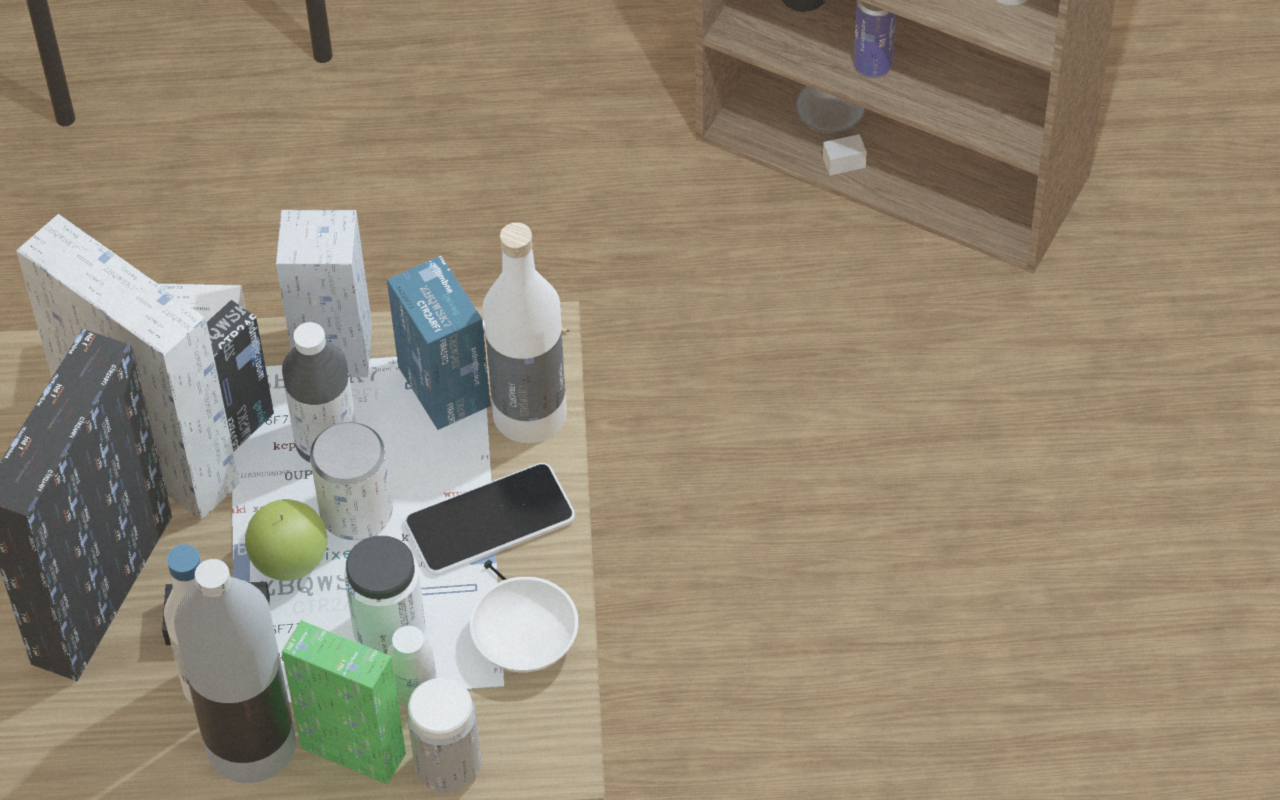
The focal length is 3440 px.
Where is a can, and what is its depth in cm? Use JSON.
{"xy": [351, 480], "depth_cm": 336.5}
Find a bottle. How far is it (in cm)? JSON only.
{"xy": [524, 345], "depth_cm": 337.8}
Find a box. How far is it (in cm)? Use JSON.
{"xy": [439, 342], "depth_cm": 341.0}
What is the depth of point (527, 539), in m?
3.446
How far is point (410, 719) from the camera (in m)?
3.217
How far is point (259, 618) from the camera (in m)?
3.117
